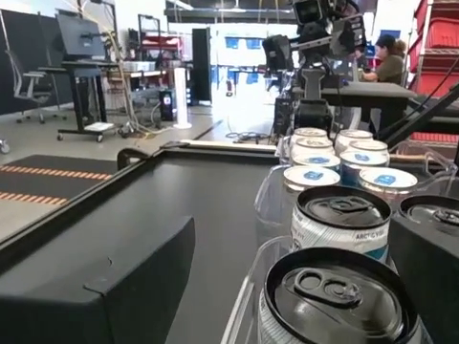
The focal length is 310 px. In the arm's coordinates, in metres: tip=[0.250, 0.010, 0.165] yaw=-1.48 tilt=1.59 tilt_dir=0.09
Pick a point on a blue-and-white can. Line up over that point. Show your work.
Blue-and-white can: pixel (313, 159)
Where the gripper would land: (295, 284)
Offset right in the image: about 0.036 m
Offset up in the image: about 0.220 m
Image right, in the arm's axes = (cos(yaw), sin(yaw)) = (cos(-1.48), sin(-1.48)) = (0.091, -0.996)
Image up, in the arm's axes = (-sin(yaw), cos(yaw)) = (0.996, 0.091)
Move = offset right * image right + offset up * image up = 0.036 * (0.091, -0.996) + 0.220 * (0.996, 0.091) = (0.222, -0.016) m
Target = tip + move = (0.250, 0.010) + (0.222, -0.016) = (0.472, -0.006) m
Length of the move = sqrt(0.222^2 + (-0.016)^2) = 0.223 m
Lined up to begin with (within 0.02 m)? 0.223 >= 0.02, so no
